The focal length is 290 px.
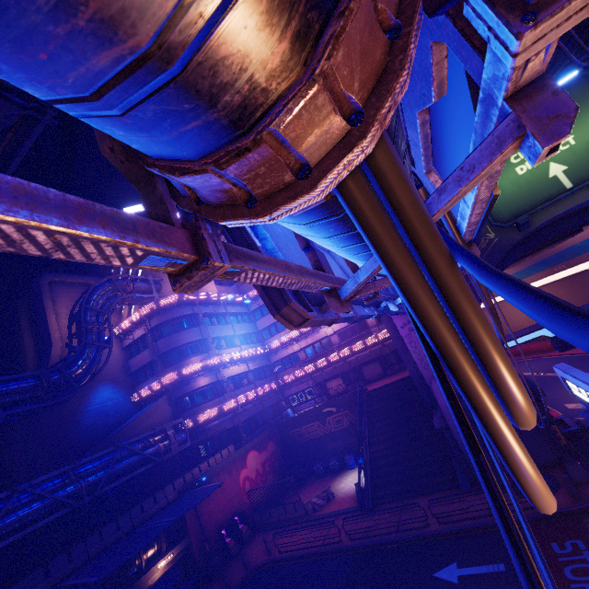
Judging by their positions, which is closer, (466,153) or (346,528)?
(466,153)

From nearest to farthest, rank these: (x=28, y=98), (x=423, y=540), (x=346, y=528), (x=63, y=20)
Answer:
1. (x=63, y=20)
2. (x=28, y=98)
3. (x=423, y=540)
4. (x=346, y=528)

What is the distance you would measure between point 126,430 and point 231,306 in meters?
18.3

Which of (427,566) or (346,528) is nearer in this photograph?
(427,566)

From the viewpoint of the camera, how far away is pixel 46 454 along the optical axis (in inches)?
929

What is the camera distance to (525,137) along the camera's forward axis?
151 centimetres

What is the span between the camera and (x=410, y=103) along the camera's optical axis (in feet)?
9.66

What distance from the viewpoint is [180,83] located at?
0.92 metres

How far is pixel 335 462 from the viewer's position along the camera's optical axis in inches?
1137

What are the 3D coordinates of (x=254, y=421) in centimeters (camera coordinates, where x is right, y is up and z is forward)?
(-442, -1398, 3253)

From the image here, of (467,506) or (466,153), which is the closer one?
(466,153)

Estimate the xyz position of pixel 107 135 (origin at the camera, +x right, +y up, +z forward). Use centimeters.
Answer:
(-108, 92, 170)

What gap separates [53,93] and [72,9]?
386mm

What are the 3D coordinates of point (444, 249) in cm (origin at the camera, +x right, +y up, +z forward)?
(95, 28, 185)

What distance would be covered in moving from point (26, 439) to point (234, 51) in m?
32.7

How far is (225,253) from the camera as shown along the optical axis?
1796 mm

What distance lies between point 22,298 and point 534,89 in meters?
42.5

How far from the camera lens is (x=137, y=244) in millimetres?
1353

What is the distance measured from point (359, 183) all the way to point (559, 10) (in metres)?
0.93

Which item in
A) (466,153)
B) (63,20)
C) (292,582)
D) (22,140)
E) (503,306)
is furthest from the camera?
(503,306)

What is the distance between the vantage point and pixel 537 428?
16.3 meters

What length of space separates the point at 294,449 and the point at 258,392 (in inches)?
291

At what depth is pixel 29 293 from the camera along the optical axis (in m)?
28.8
